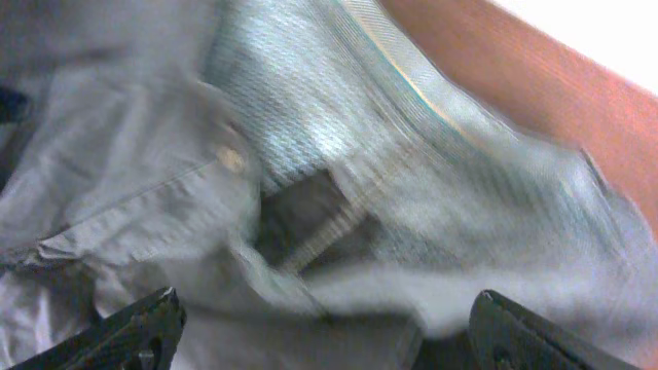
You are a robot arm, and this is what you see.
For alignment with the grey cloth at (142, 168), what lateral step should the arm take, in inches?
5.4 inches to the left
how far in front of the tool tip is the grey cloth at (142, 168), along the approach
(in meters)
~0.158 meters
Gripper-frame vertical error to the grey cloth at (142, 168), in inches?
0.8 inches down
